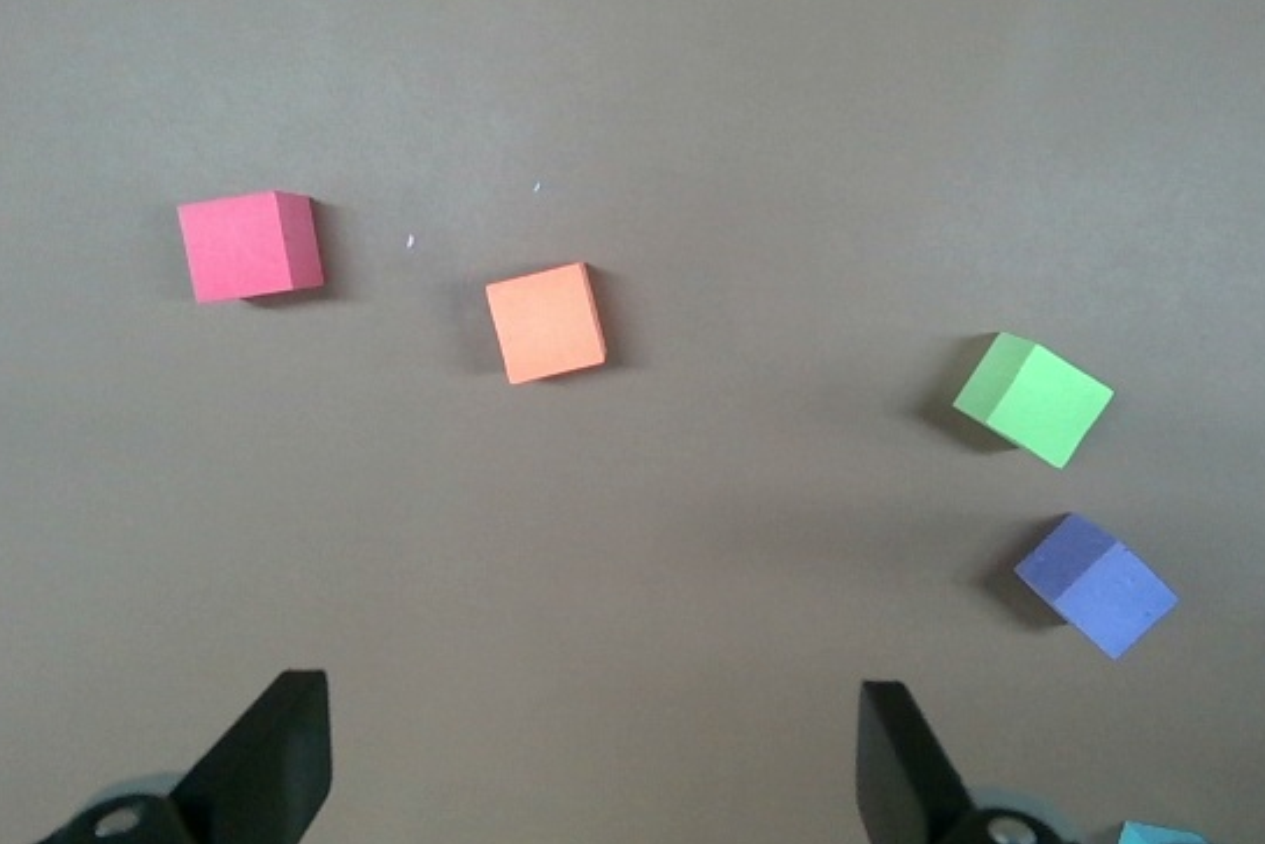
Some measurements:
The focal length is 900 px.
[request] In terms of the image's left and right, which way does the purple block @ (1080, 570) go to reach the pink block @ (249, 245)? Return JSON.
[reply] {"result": "left"}
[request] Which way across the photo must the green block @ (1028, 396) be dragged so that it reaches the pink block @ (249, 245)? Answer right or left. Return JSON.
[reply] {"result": "left"}
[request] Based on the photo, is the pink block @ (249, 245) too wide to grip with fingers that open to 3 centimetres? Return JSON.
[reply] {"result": true}
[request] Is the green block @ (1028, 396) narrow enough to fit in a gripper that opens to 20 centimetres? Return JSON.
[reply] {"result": true}
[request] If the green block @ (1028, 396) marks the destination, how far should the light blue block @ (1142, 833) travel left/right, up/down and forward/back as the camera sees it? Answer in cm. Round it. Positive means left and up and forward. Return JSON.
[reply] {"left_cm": 13, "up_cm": 33, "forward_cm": -11}
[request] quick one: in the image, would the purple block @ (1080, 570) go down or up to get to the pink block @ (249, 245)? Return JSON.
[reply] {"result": "up"}
